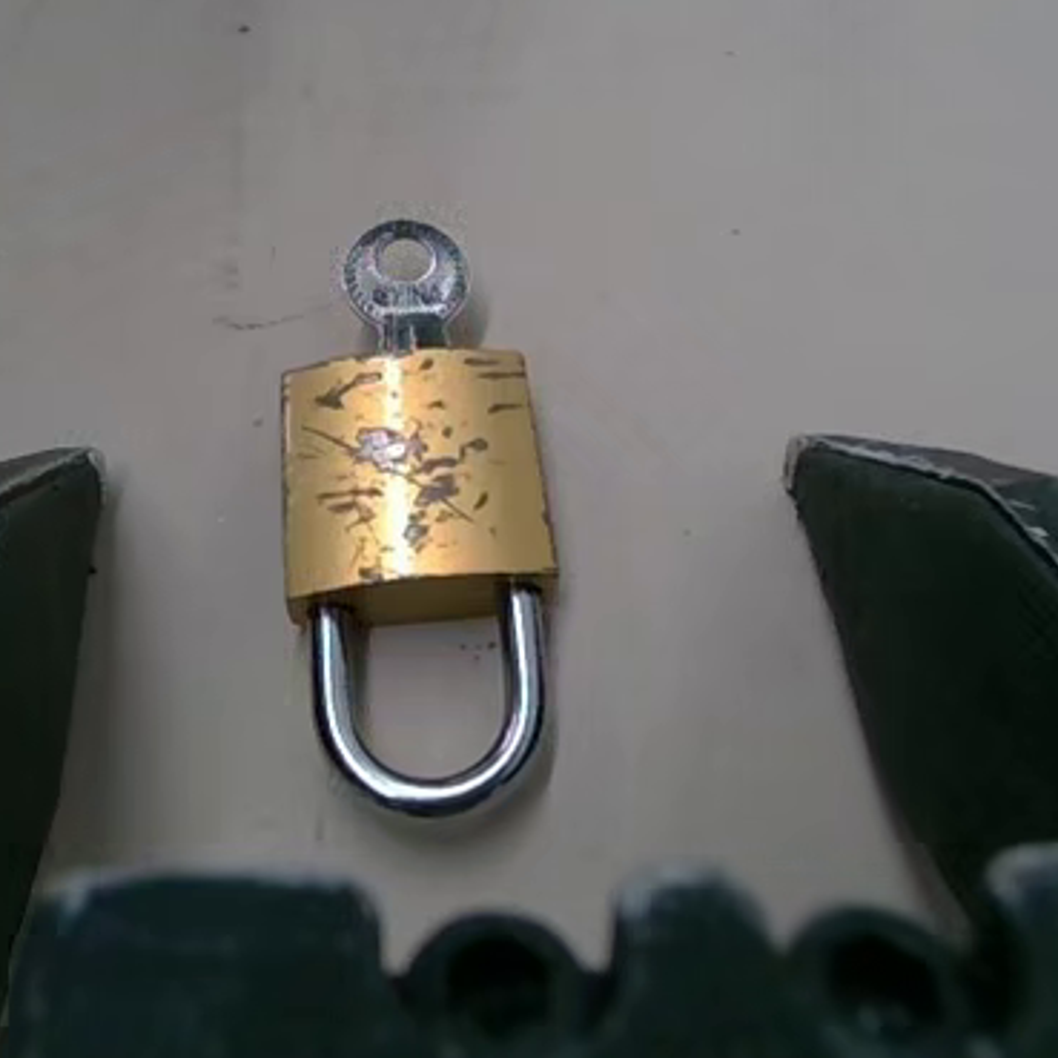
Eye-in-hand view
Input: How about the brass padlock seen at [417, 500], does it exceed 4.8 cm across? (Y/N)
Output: N
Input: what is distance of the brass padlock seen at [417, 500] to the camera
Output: ~96 mm
